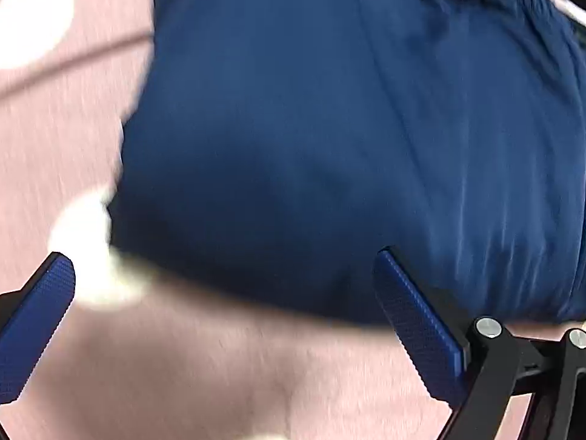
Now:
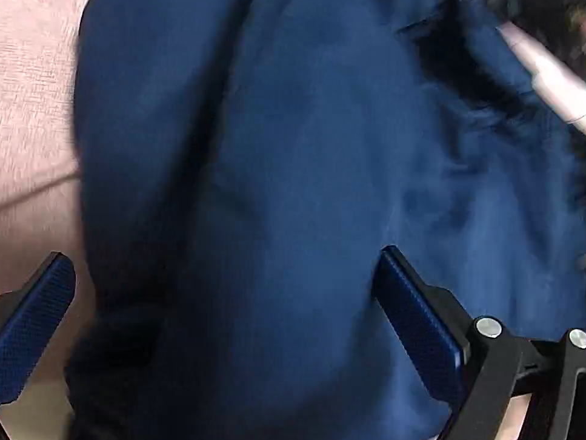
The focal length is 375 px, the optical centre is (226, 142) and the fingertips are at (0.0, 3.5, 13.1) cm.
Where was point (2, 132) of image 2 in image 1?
[105, 13]
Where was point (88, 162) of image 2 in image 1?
[156, 30]
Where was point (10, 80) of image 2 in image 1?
out of view
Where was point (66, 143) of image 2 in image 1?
[148, 17]
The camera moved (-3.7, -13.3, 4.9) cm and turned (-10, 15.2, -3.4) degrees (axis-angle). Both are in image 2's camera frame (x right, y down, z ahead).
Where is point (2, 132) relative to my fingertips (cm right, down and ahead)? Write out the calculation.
Match in image 1: (105, 13)
Lens distortion: too large to triangulate
Depth ≈ 14.7 cm
Right of the camera ≈ -10.1 cm
Down from the camera ≈ -0.5 cm
From the fingertips = (right, down, depth) - fingertips = (-10.1, -0.5, 14.7) - (0.0, 3.5, 13.1) = (-10.1, -4.0, 1.6) cm
Between the fingers? no
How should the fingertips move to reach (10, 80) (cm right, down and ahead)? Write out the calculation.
Match in image 1: out of view, so can't triangulate
Depth ≈ 15.0 cm
Right of the camera ≈ -9.9 cm
Down from the camera ≈ -2.9 cm
From the fingertips = (right, down, depth) - fingertips = (-9.9, -2.9, 15.0) - (0.0, 3.5, 13.1) = (-9.9, -6.4, 1.9) cm
Between the fingers? no
